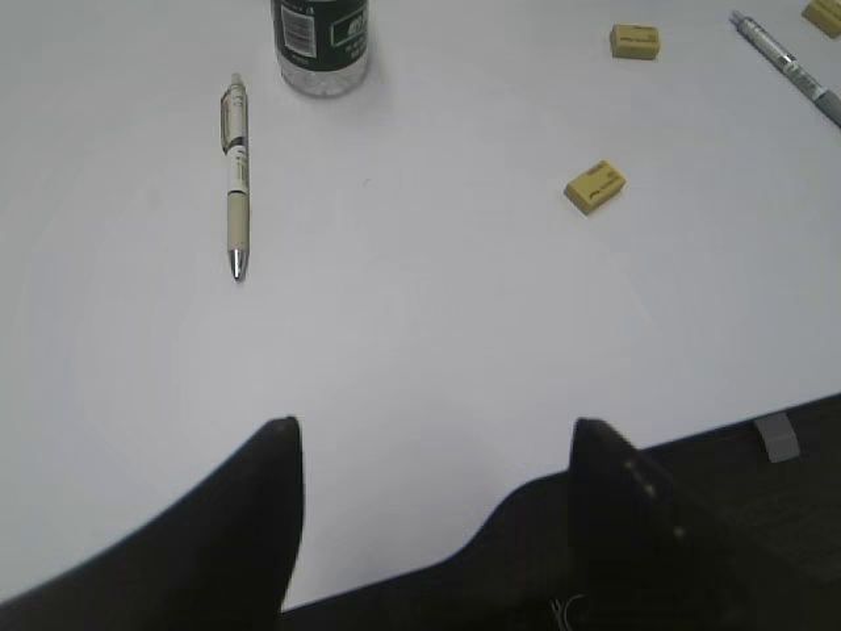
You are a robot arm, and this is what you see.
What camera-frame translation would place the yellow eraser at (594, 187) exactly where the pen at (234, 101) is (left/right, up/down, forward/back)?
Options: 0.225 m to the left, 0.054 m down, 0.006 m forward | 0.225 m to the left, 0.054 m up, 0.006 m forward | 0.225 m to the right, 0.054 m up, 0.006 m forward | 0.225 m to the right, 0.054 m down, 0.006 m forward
0.225 m to the left, 0.054 m up, 0.006 m forward
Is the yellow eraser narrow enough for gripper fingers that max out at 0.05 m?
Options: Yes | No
Yes
